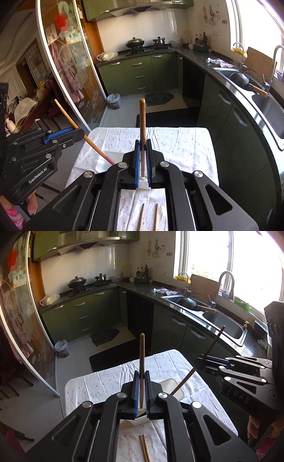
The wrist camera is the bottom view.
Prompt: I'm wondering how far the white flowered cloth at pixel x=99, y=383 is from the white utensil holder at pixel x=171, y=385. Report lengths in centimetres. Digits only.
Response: 29.4

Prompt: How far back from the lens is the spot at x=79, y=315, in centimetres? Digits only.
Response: 142.7

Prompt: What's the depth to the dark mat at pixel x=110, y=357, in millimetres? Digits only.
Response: 1437

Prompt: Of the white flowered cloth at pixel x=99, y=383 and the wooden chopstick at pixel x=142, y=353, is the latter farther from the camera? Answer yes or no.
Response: No

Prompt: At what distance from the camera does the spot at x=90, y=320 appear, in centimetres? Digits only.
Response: 160.1

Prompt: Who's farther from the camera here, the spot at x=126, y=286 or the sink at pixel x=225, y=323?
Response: spot at x=126, y=286

